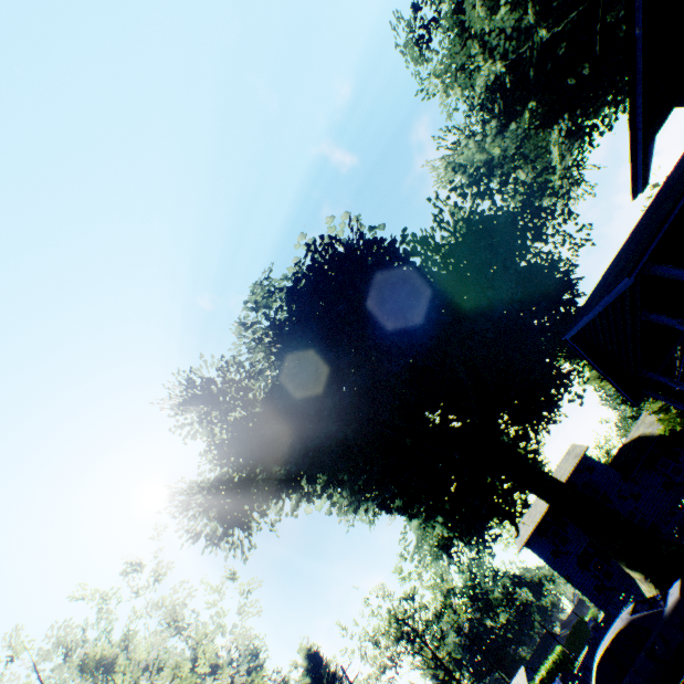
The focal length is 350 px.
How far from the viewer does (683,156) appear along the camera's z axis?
12.3m

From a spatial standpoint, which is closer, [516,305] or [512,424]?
[516,305]

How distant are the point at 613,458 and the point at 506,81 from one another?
3585cm

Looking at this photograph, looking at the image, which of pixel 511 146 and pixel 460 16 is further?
pixel 511 146

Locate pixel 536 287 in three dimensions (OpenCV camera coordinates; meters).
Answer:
(11.63, -3.21, 21.09)

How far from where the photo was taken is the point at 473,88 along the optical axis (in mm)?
32535

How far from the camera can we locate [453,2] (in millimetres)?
26811

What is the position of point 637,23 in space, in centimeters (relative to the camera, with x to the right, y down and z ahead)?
(337, -363, 402)

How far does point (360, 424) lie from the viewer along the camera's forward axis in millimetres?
19478

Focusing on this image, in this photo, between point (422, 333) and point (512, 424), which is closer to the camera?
point (422, 333)

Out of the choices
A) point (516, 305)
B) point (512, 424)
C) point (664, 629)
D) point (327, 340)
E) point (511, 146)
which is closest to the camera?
point (664, 629)

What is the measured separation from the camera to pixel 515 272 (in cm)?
2097

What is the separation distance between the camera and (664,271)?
7746 mm

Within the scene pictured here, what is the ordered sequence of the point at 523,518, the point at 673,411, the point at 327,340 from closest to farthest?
1. the point at 327,340
2. the point at 673,411
3. the point at 523,518

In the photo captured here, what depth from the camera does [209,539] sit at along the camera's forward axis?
1716cm

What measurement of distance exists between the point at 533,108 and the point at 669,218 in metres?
29.0

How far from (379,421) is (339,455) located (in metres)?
3.45

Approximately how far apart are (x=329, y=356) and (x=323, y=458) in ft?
17.4

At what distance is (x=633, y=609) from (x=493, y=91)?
39.3 m

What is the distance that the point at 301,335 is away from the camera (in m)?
20.7

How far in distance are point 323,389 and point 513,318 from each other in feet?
38.3

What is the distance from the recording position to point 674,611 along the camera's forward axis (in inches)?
294

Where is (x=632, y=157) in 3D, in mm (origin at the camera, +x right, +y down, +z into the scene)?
(4481, -2840, 5425)
